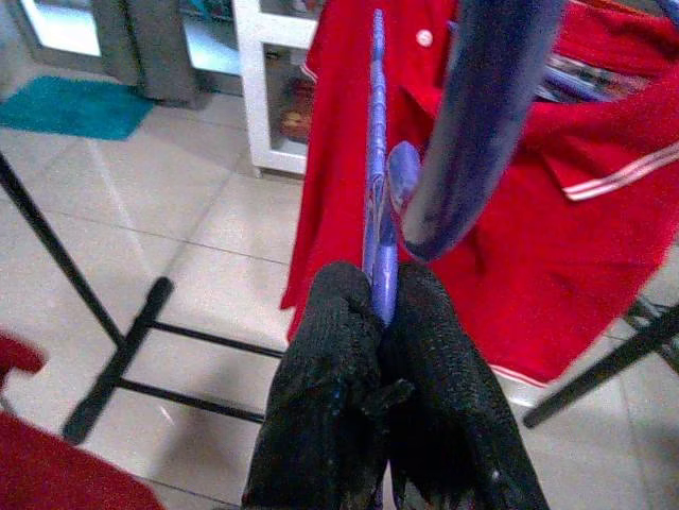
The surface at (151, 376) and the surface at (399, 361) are 37.0 inches apart.
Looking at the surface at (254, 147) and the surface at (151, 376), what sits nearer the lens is the surface at (151, 376).
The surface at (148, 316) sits 37.7 inches from the camera.
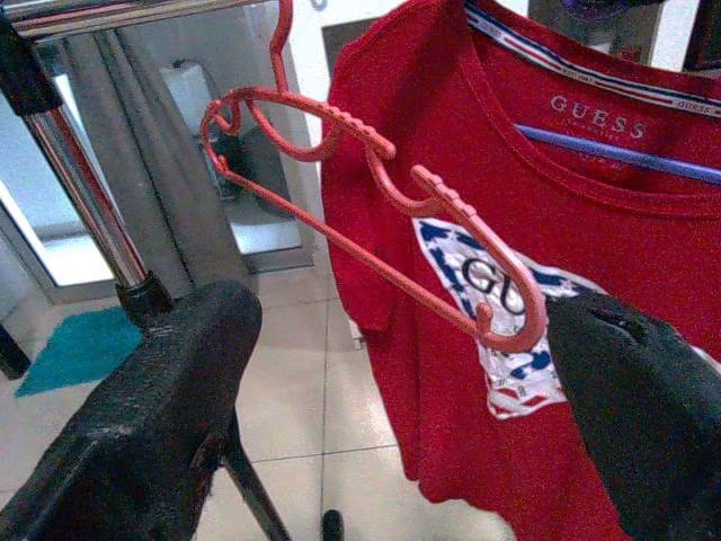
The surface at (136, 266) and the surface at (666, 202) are 13.2 inches apart.
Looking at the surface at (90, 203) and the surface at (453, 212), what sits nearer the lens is the surface at (453, 212).
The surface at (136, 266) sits 12.4 inches from the camera.
